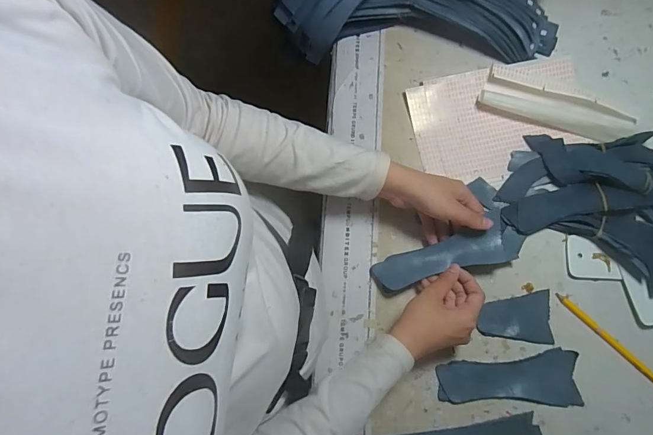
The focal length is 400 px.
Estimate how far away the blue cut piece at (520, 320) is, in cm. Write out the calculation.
Edge pixels: (478, 317), (549, 317)
Physical span ≈ 8.4 cm
Apparent span = 549 − 478 = 71 px
Distance = focal length × physical span / apparent span = 400 × 8.4 / 71 = 47.3 cm
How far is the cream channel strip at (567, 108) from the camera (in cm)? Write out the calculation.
Edge pixels: (484, 84), (638, 130)
Physical span ≈ 20.8 cm
Apparent span = √((638 − 484)² + (130 − 84)²) = 161 px
Distance = focal length × physical span / apparent span = 400 × 20.8 / 161 = 51.7 cm
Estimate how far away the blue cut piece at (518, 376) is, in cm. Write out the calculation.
Edge pixels: (437, 376), (572, 376)
Physical span ≈ 15.5 cm
Apparent span = 572 − 437 = 135 px
Distance = focal length × physical span / apparent span = 400 × 15.5 / 135 = 45.9 cm
